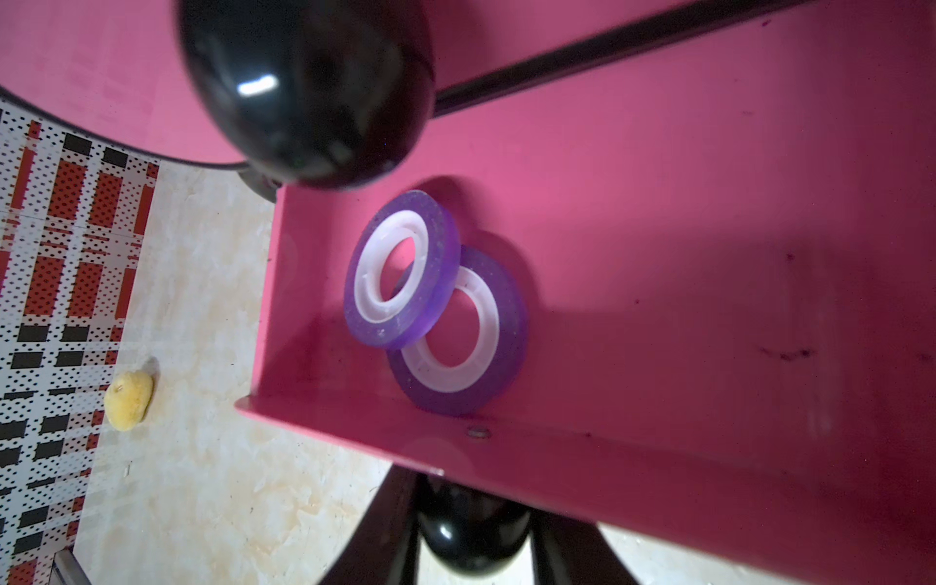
The end-effector-frame vertical offset from the gripper line to the pulled-out bottom pink drawer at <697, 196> comes out to 2.8 in up.
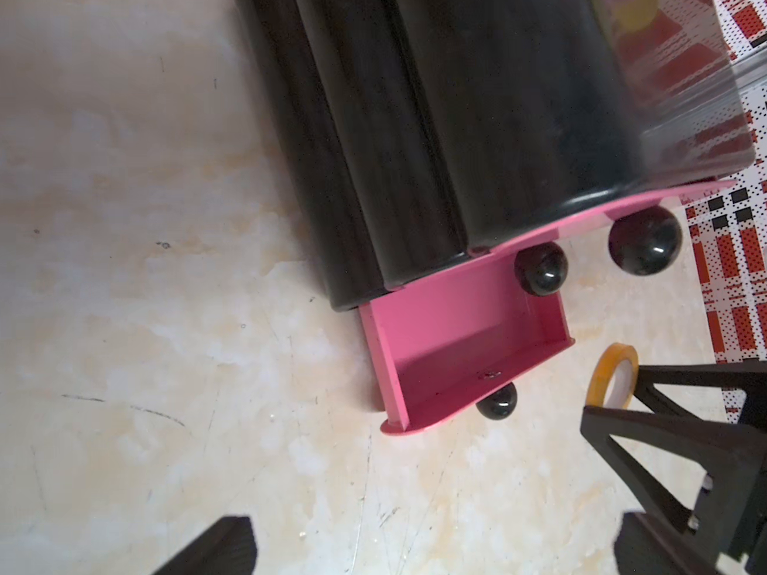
The end-effector-frame vertical offset from the gripper line to the round black knob at <644, 238> comes out to 1.5 in up.
